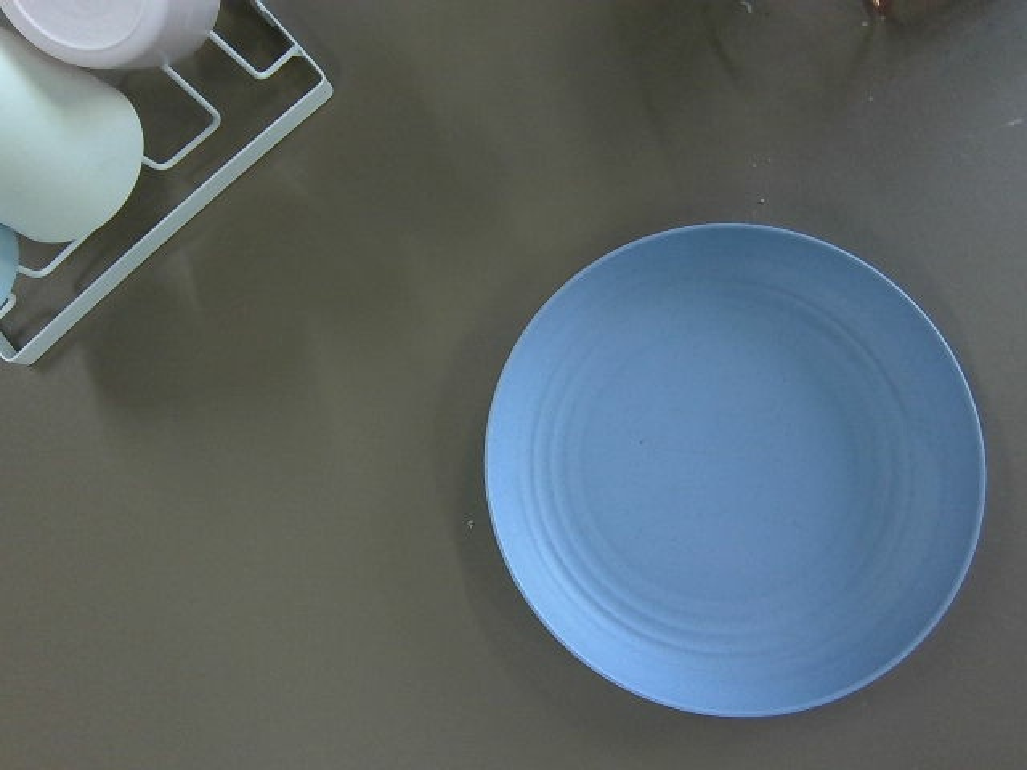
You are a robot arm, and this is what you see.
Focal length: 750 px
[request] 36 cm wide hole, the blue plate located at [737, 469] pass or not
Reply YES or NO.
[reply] YES
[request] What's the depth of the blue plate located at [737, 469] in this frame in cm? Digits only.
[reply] 36.6
